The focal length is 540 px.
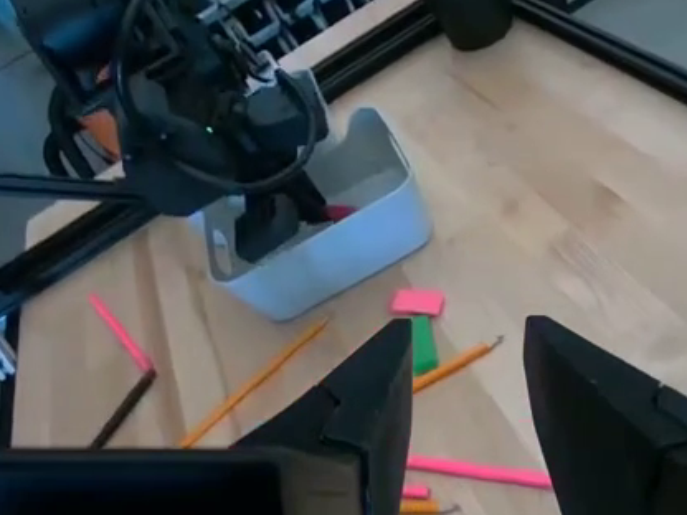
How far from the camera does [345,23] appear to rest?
31.53 inches

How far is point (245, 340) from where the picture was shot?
0.519m

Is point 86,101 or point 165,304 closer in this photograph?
point 86,101

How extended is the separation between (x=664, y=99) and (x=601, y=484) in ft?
1.668

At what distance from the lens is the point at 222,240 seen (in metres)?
0.531

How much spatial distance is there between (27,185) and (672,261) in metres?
0.655

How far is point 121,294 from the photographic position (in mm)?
649

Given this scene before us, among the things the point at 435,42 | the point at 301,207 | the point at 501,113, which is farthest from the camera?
the point at 435,42

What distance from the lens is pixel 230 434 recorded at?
1.523 ft

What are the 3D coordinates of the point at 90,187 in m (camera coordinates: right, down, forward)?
(-0.294, -0.083, 0.667)

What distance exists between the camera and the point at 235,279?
46.0 centimetres

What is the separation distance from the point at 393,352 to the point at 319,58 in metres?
0.747

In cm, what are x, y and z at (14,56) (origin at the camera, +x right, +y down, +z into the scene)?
(-237.0, -146.2, 417.9)

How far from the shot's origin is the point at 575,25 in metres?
0.556

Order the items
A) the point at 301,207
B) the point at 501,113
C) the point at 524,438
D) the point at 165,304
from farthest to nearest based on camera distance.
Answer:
the point at 165,304 > the point at 501,113 > the point at 301,207 > the point at 524,438

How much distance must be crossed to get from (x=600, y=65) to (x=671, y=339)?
0.322 m

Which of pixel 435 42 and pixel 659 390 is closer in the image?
pixel 659 390

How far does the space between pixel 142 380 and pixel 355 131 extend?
0.315 m

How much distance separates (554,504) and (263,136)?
1.087 feet

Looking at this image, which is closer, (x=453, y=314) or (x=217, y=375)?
(x=453, y=314)

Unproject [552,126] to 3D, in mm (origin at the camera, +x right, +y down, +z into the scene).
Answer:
(207, -130, 505)

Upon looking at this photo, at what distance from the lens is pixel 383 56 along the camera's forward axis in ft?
2.267

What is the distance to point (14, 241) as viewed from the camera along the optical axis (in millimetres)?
2587
